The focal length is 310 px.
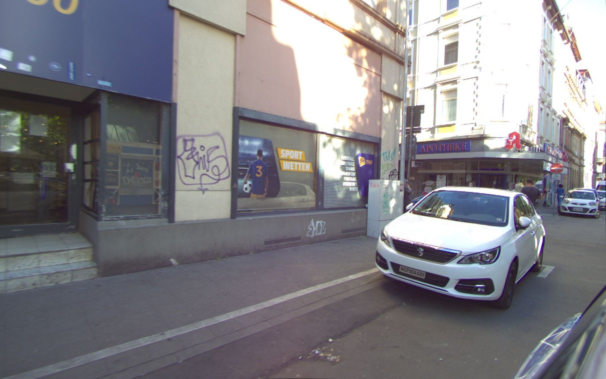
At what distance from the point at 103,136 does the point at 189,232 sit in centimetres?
180

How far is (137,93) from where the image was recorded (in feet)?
14.7

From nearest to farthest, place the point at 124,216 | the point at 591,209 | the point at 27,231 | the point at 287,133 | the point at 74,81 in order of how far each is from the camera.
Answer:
1. the point at 74,81
2. the point at 124,216
3. the point at 27,231
4. the point at 287,133
5. the point at 591,209

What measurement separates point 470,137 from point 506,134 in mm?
1829

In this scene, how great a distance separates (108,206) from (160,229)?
80cm

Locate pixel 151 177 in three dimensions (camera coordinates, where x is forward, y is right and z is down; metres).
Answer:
(5.00, -2.35, -0.13)

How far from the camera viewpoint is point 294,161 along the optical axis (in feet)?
22.1

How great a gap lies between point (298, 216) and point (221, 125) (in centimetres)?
240

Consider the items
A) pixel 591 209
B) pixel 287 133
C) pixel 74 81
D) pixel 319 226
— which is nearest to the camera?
pixel 74 81

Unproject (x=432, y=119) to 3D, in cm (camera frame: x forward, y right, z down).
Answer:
(2142, 910, -435)

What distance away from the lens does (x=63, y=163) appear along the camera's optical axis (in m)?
5.10

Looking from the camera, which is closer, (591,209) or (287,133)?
(287,133)

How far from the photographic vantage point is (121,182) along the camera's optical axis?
470cm

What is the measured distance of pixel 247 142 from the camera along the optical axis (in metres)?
5.91

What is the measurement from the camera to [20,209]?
8.12 metres

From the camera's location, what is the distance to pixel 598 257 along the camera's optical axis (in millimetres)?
6865

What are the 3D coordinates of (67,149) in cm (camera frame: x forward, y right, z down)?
(511, -378, -57)

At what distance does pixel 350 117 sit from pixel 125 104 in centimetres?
505

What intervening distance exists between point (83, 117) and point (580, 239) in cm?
1264

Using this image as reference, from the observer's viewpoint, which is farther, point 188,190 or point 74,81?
point 188,190

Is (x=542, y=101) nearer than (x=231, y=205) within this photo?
No

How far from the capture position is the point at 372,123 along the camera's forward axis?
27.8 feet

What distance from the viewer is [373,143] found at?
8.77m
